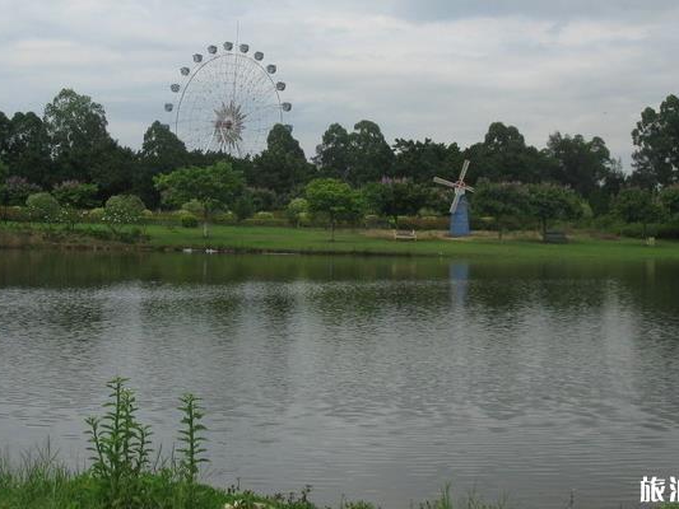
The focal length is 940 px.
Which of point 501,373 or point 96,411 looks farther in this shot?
point 501,373

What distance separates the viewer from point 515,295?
4481cm

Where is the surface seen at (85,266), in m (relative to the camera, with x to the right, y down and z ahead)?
(-16.14, 0.77, 60.13)

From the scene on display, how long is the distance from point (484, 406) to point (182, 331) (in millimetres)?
14190

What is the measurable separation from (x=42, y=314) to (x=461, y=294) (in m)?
19.7

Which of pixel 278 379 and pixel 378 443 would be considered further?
pixel 278 379

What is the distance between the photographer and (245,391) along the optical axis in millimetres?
22042

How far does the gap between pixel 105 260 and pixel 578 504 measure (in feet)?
185

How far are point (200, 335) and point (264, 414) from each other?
38.9 feet

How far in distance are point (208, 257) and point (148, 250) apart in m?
8.00

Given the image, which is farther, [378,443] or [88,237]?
[88,237]

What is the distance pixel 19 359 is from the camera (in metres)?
25.6

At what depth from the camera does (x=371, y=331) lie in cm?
3252

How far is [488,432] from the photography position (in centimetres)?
1834

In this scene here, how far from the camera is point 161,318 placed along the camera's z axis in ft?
116

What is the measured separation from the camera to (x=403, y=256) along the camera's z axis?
73.6m

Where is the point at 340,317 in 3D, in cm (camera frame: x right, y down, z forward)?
(5, 243, 3631)

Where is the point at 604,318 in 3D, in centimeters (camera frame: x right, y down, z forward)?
(1037, 252, 3673)

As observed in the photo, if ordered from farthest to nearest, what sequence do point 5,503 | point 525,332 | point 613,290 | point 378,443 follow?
1. point 613,290
2. point 525,332
3. point 378,443
4. point 5,503

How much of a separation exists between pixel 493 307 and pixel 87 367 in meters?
20.2

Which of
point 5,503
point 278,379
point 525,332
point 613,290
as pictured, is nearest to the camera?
point 5,503

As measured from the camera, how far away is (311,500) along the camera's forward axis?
1381cm

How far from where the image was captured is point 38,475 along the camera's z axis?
12.1 metres
